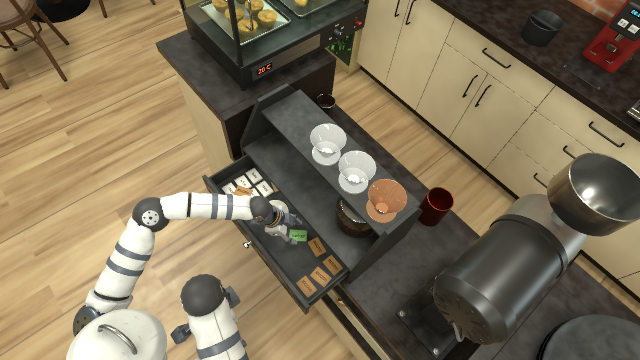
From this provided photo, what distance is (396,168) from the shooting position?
144.6 cm

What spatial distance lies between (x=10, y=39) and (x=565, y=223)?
3488 millimetres

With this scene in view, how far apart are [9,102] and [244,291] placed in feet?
6.86

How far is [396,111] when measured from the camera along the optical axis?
8.782ft

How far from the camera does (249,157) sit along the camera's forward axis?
1.35 m

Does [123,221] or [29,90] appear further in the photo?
[29,90]

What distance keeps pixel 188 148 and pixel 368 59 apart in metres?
1.39

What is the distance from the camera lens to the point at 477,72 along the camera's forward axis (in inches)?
78.89

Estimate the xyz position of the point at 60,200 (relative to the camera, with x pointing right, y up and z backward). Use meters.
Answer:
(-1.512, -0.119, -2.163)

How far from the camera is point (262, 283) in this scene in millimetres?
1995

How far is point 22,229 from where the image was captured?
206.2 cm

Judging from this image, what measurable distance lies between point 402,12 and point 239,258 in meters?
1.70

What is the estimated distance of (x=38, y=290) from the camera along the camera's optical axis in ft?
6.25

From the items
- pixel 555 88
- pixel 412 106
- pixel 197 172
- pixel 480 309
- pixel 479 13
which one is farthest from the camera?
pixel 412 106

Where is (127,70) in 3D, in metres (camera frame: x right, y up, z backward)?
(-1.407, 0.800, -2.713)

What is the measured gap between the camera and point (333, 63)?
4.659 feet

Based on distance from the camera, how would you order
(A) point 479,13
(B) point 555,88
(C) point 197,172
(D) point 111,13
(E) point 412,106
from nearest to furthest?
(B) point 555,88 → (A) point 479,13 → (C) point 197,172 → (E) point 412,106 → (D) point 111,13

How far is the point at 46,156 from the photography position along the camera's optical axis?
2.31m

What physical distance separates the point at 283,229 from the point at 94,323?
1.841ft

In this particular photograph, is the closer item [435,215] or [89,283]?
[435,215]

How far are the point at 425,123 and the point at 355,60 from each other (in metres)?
0.70

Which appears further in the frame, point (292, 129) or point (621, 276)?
point (621, 276)

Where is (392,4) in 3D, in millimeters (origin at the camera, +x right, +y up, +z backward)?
(431, 1042, -2204)
